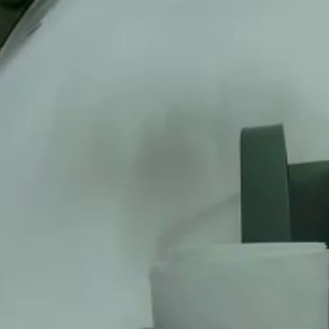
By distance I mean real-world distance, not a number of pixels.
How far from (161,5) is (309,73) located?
1.019ft

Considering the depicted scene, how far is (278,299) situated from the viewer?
2.12 inches

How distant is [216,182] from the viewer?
214mm

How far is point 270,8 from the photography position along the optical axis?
273 millimetres

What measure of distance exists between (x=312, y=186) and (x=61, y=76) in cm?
50.2

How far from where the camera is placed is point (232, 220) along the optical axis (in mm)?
191

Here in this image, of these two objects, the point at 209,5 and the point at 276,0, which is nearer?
the point at 276,0

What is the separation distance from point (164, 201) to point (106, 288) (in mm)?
110

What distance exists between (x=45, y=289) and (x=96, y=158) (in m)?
0.183

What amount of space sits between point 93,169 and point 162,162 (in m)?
0.107

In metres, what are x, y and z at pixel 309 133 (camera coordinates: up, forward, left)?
(0.030, 0.180, -0.117)

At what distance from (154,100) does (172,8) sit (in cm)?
19.2

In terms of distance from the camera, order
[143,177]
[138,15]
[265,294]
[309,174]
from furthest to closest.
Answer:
[138,15], [143,177], [309,174], [265,294]

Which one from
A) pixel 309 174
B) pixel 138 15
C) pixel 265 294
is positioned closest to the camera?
pixel 265 294

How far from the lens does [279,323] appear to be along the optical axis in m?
0.053

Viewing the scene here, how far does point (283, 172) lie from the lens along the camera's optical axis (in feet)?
0.349

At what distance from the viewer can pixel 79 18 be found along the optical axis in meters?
0.526

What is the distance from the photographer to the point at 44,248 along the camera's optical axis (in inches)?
13.10

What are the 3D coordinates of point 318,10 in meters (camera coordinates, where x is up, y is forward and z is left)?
(0.195, 0.233, -0.162)

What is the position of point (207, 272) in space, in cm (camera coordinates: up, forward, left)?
(-2.8, 6.0, -1.0)

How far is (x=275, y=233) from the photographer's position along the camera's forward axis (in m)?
0.098

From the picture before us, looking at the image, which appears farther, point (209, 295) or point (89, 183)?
point (89, 183)

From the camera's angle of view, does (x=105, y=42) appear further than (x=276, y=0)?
Yes
